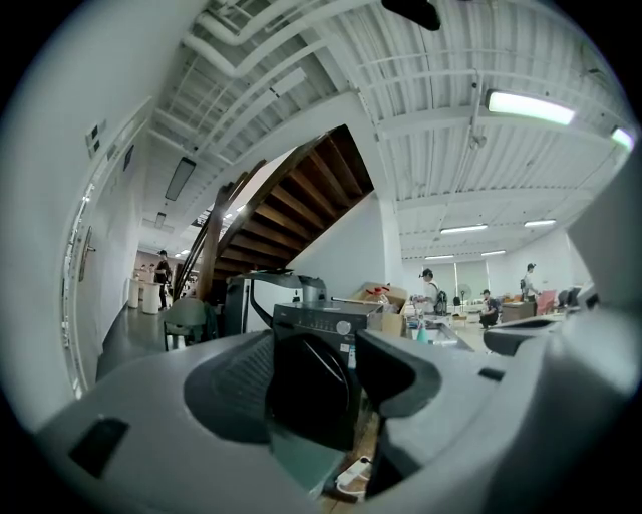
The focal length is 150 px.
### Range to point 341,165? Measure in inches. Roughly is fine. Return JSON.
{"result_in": 63}

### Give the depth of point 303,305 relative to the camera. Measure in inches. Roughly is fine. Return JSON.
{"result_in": 37}

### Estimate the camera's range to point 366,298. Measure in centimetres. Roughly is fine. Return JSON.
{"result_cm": 139}

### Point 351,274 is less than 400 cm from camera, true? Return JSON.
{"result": true}

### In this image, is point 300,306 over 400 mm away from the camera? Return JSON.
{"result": true}

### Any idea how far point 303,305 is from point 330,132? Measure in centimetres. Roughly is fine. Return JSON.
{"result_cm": 153}

